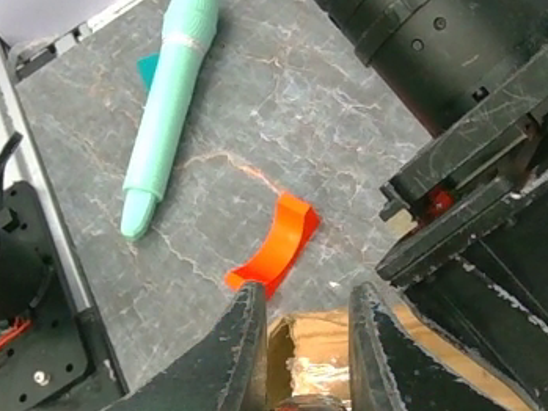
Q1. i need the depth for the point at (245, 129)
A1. about 550 mm

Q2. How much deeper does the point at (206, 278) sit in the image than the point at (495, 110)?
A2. about 316 mm

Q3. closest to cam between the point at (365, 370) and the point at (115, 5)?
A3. the point at (365, 370)

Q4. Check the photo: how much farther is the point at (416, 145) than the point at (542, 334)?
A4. about 291 mm

